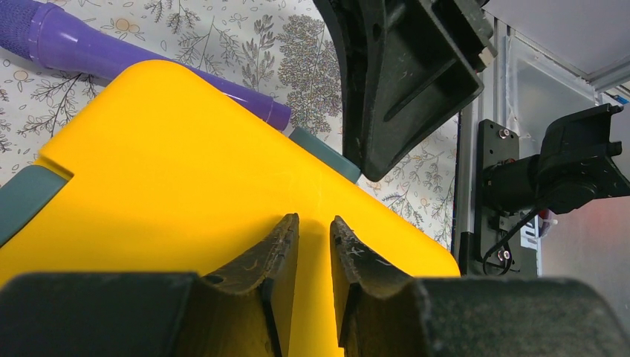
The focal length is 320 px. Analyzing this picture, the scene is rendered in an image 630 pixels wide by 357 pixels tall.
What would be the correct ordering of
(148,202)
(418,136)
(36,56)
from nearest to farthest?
(148,202) → (418,136) → (36,56)

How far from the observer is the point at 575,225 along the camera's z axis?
0.475m

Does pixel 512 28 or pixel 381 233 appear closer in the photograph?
pixel 381 233

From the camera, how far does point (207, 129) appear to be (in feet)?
0.485

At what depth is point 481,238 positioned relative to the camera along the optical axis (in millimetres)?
388

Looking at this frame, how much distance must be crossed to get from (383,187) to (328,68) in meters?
0.154

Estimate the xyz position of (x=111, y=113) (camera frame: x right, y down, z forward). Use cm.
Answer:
(-8.6, -2.9, 13.2)

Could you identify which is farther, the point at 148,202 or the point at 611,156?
the point at 611,156

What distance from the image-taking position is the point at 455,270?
18.3 centimetres

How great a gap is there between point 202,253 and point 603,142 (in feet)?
1.147

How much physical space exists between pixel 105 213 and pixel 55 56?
0.645 feet

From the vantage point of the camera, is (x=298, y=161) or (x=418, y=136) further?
(x=418, y=136)

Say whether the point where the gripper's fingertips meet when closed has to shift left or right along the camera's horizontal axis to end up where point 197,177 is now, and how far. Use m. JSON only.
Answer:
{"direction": "left", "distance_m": 0.050}

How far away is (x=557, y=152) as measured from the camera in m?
0.317

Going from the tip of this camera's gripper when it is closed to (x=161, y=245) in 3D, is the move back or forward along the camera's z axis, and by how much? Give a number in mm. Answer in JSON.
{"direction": "back", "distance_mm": 20}

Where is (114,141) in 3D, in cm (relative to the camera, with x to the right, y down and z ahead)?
(-8.3, -1.6, 13.0)

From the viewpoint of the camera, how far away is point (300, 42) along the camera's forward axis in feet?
1.220

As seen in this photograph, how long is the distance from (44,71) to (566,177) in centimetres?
48.5

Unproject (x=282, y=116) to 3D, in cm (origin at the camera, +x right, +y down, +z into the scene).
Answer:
(-3.3, -6.4, 31.1)

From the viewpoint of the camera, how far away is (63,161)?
0.122 m

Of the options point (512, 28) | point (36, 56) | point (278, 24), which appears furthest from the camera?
point (512, 28)

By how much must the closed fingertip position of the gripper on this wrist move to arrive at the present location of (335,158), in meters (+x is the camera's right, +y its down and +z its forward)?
(0.013, -0.032, 0.030)

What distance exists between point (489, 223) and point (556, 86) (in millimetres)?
335

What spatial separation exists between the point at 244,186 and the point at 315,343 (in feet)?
0.255

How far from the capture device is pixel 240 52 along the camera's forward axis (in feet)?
1.111

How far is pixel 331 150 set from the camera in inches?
7.15

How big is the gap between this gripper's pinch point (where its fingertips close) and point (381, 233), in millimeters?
43
